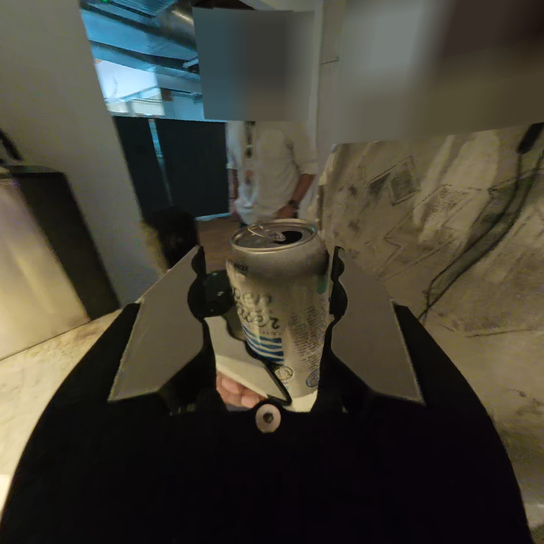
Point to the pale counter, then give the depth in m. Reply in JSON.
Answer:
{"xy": [44, 382], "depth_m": 0.553}

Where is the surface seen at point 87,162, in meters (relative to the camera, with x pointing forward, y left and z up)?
(1.344, 1.089, 0.645)

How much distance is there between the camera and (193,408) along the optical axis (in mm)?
69

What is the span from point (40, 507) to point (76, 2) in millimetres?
2012

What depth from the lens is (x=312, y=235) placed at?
13.0 cm

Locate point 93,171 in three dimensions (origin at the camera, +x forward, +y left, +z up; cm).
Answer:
(137.9, 107.6, 60.9)

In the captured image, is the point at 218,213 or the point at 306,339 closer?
the point at 306,339

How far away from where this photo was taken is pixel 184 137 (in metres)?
4.019

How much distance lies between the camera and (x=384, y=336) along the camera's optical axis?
0.077 metres

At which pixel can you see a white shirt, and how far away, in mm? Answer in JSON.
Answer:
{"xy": [265, 176], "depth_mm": 1234}

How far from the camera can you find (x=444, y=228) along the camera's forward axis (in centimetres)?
19.2

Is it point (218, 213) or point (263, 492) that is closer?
point (263, 492)

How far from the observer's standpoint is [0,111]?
3.496 feet

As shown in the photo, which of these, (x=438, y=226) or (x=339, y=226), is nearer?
(x=438, y=226)

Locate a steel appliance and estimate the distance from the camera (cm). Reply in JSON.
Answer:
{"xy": [29, 265], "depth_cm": 58.9}

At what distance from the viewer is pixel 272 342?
0.469 ft

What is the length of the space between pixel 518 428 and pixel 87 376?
0.887 ft

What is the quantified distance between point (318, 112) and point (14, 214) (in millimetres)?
3118

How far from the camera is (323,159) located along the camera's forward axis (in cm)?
299.1

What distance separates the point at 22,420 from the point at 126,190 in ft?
4.713

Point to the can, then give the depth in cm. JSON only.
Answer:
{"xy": [279, 294], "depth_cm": 12.5}
